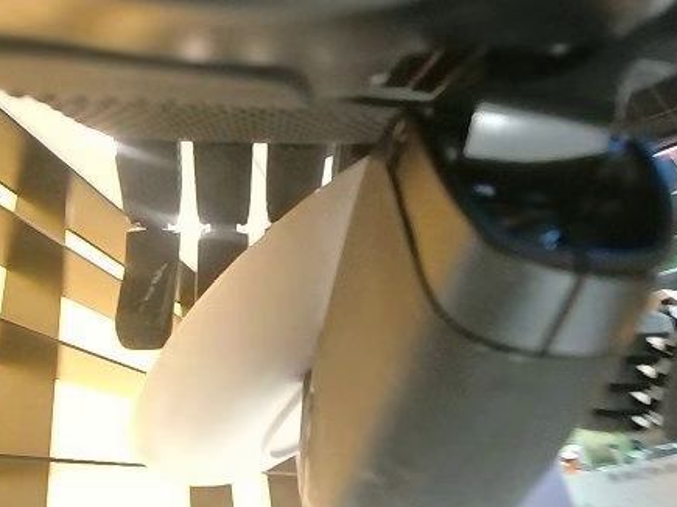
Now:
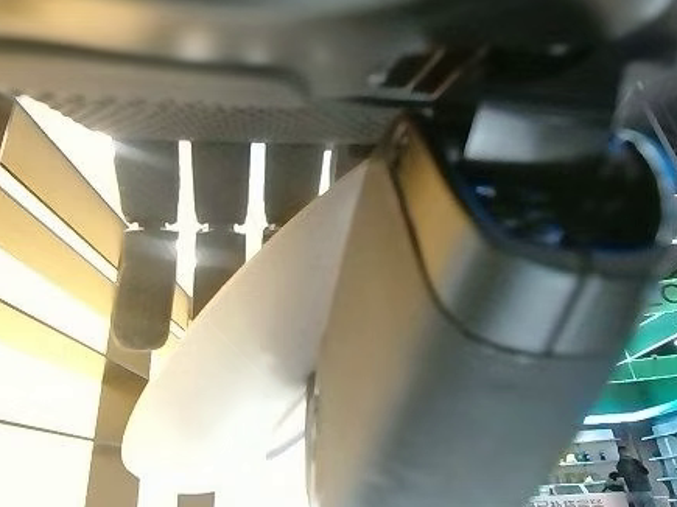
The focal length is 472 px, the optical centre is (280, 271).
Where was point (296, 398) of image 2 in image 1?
moved
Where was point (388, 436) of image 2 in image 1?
on the gripper
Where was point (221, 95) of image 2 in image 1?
on the gripper
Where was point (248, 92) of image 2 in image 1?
on the gripper
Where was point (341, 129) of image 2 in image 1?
on the gripper
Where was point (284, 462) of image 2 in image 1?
hidden
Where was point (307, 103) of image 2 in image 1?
on the gripper
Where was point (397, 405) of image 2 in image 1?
on the gripper
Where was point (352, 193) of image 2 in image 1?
on the gripper
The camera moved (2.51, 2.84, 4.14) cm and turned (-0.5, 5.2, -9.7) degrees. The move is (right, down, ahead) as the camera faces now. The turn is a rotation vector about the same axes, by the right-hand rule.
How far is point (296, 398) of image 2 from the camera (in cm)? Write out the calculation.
Same point in image 1: it moved, so can't triangulate
Depth ≈ 8.6 cm
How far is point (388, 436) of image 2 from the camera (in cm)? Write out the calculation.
Same point in image 1: it moves with the camera, so can't triangulate
Depth ≈ 6.2 cm
